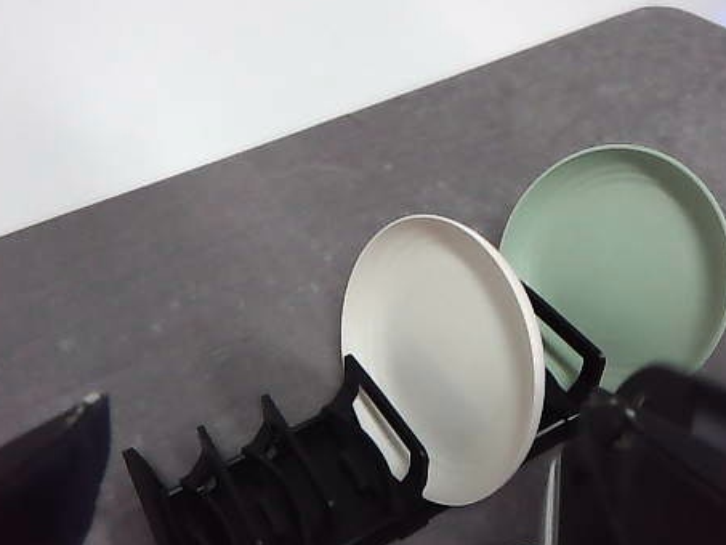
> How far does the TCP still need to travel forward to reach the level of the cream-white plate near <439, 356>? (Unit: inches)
Estimated 14.0 in.
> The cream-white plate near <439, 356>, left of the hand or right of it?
Right, no doubt.
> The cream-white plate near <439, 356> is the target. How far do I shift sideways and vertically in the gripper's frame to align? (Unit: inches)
Move the gripper 2.6 in right and 6.8 in down.
